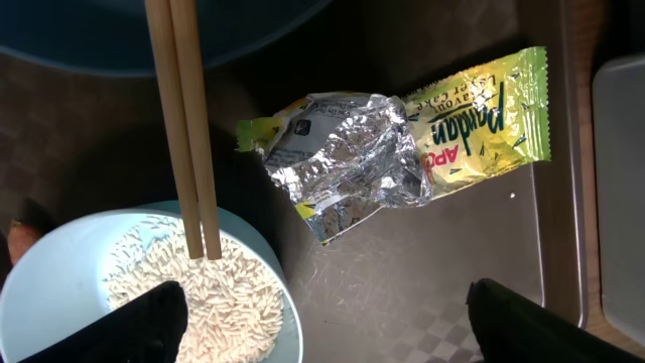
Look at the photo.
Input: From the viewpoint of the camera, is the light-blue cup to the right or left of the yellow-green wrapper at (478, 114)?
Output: left
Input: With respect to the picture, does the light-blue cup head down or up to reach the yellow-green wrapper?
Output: up
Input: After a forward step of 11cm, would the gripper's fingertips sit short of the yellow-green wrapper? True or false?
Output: False.
